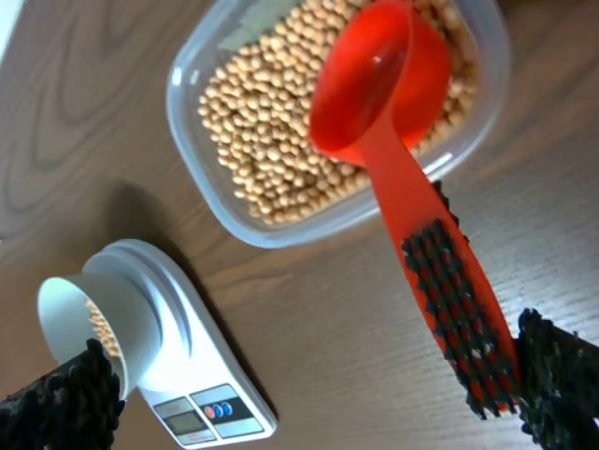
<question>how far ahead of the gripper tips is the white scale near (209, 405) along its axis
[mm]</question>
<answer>200</answer>
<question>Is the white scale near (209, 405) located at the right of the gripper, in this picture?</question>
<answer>no</answer>
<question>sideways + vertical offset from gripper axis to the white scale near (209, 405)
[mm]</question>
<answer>left 87 and down 241</answer>
